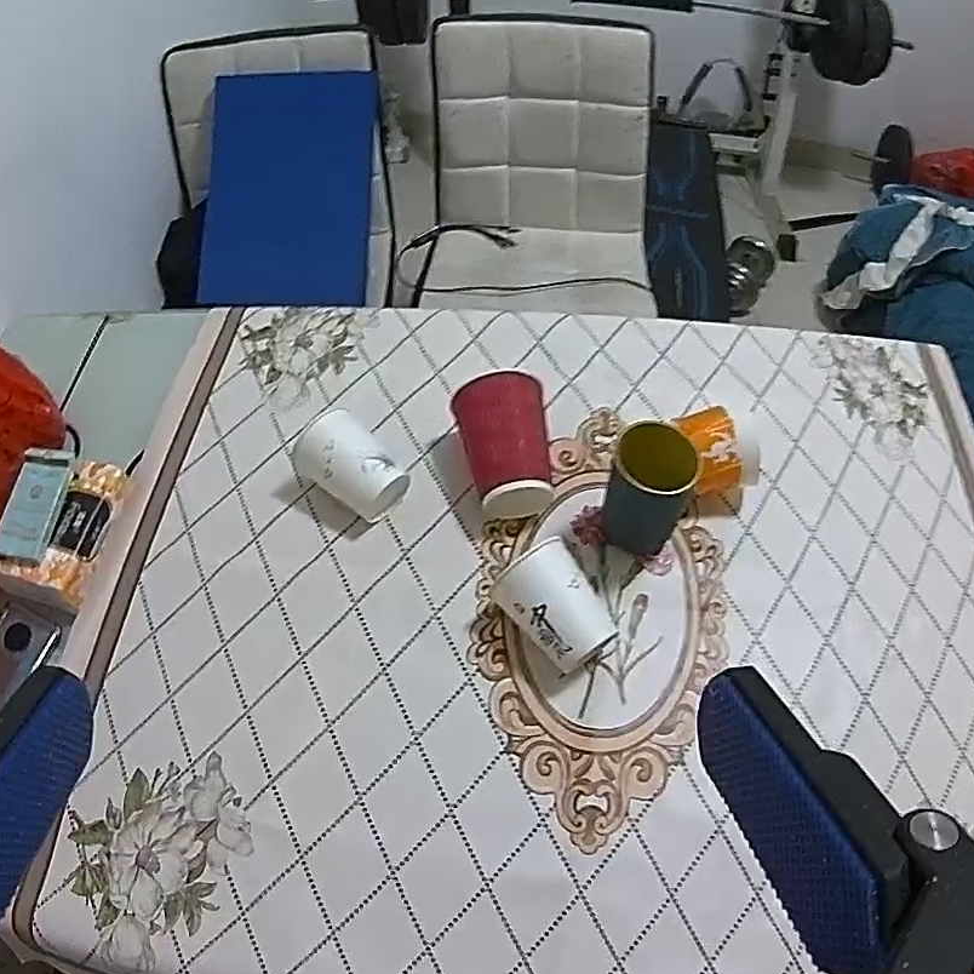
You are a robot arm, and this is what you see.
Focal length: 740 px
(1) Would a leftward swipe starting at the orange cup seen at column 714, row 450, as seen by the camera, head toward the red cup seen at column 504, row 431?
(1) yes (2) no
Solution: 1
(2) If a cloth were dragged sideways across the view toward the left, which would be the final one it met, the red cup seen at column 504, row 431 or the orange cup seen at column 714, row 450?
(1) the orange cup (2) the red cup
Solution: 2
